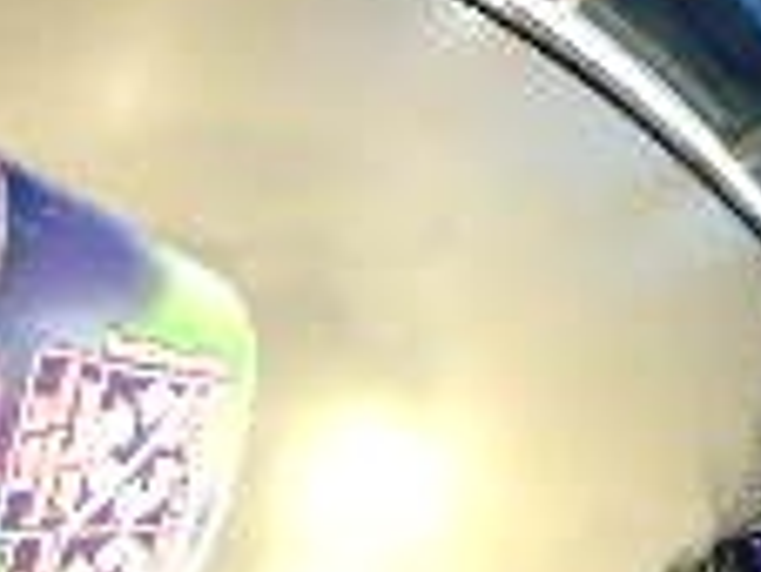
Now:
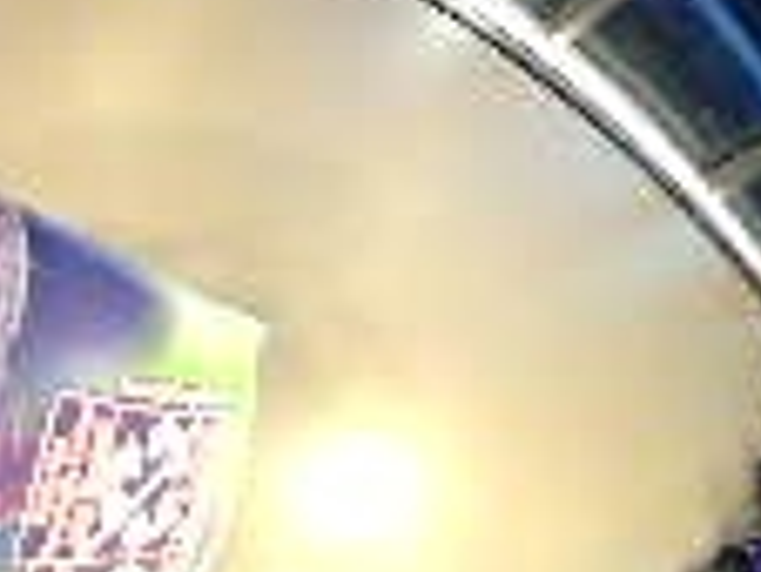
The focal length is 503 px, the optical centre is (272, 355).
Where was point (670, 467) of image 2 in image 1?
[651, 444]
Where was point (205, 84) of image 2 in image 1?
[72, 37]
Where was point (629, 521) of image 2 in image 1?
[590, 504]
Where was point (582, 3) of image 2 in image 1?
out of view
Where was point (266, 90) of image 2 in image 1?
[138, 38]
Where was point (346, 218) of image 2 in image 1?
[213, 157]
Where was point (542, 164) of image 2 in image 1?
[486, 102]
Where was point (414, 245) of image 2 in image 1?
[297, 183]
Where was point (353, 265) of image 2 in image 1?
[215, 204]
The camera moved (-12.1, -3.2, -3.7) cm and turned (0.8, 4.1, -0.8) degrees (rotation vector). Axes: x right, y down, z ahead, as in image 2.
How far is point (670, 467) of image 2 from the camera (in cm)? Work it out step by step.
Same point in image 1: (651, 444)
Lens distortion: too large to triangulate
Depth: about 49.1 cm
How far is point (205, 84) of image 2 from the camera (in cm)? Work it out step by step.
Same point in image 1: (72, 37)
Lens distortion: too large to triangulate
Depth: about 36.0 cm
